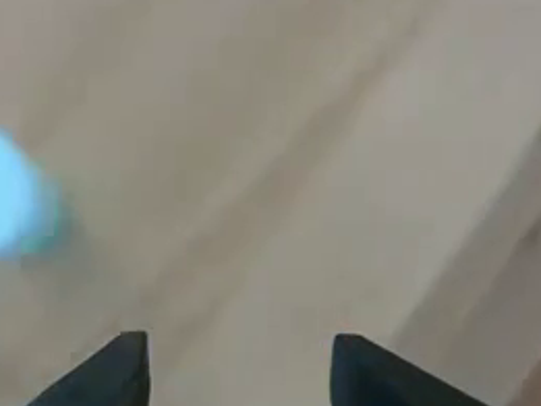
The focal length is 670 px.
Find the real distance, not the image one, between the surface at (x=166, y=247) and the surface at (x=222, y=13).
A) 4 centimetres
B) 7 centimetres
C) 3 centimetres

B

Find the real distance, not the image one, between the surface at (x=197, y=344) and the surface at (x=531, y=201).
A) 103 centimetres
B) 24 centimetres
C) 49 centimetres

B

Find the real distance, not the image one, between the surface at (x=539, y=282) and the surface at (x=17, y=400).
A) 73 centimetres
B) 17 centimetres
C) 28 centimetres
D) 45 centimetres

C

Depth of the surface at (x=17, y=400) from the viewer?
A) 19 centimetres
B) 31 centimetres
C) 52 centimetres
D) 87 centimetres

A

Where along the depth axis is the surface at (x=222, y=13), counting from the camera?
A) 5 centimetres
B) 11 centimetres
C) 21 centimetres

C

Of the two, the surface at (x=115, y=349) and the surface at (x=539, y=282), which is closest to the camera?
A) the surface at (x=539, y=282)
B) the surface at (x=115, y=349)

B

